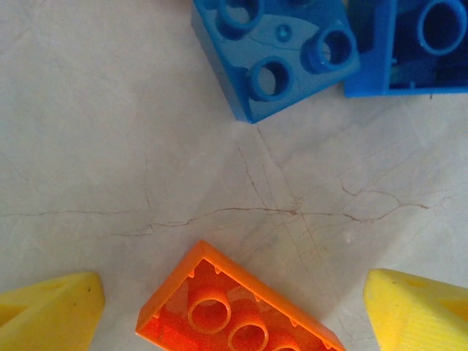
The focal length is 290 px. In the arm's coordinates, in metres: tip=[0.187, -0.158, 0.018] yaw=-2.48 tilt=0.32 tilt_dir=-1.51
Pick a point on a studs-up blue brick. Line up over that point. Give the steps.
Studs-up blue brick: at (275, 53)
Where the gripper would land: (232, 285)
Offset right in the picture ≈ 0.007 m
Offset up in the picture ≈ 0.067 m
Picture right, in the arm's axes = (cos(yaw), sin(yaw)) = (cos(-2.48), sin(-2.48)) = (-0.789, -0.614)
Picture up, in the arm's axes = (-sin(yaw), cos(yaw)) = (0.614, -0.789)
Move = offset right · picture right + offset up · picture up = 0.007 · (-0.789, -0.614) + 0.067 · (0.614, -0.789) = (0.036, -0.057) m
Goal = tip + move = (0.187, -0.158) + (0.036, -0.057) = (0.223, -0.215) m
Length of the move = √(0.036² + (-0.057)²) = 0.067 m
Already lined up (within 0.02 m)? 0.067 ≥ 0.02, so no
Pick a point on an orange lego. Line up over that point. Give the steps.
Orange lego: at (212, 306)
Where the gripper would land: (232, 285)
Offset right in the picture ≈ -0.007 m
Offset up in the picture ≈ -0.006 m
Picture right, in the arm's axes = (cos(yaw), sin(yaw)) = (cos(-2.48), sin(-2.48)) = (-0.789, -0.614)
Picture up, in the arm's axes = (-sin(yaw), cos(yaw)) = (0.614, -0.789)
Move = offset right · picture right + offset up · picture up = -0.007 · (-0.789, -0.614) + (-0.006) · (0.614, -0.789) = (0.002, 0.009) m
Goal = tip + move = (0.187, -0.158) + (0.002, 0.009) = (0.189, -0.149) m
Length of the move = √(0.002² + 0.009²) = 0.009 m
Already lined up (within 0.02 m)? 0.009 < 0.02, so yes
